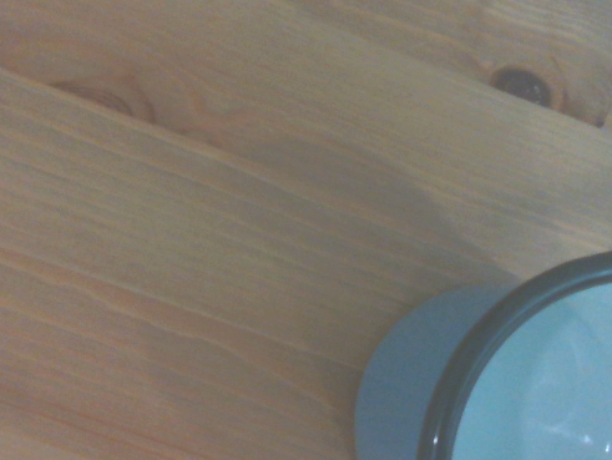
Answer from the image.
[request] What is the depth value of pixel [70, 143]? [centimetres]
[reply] About 20.9 centimetres
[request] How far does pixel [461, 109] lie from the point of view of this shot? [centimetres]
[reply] About 22.8 centimetres
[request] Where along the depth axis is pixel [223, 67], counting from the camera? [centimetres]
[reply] About 21.8 centimetres
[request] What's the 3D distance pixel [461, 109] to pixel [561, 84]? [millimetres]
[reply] About 33 millimetres
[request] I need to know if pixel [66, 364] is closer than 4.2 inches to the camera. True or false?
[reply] False
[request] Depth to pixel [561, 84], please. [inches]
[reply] About 9.2 inches
